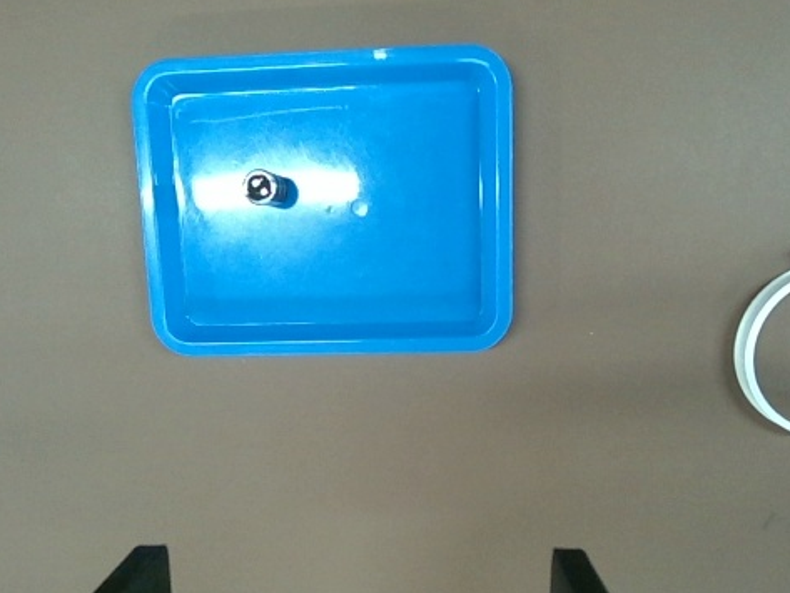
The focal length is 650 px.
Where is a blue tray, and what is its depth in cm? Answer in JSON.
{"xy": [379, 253], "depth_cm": 60.6}
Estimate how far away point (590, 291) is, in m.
0.60
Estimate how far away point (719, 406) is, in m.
0.61
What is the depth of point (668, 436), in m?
0.62
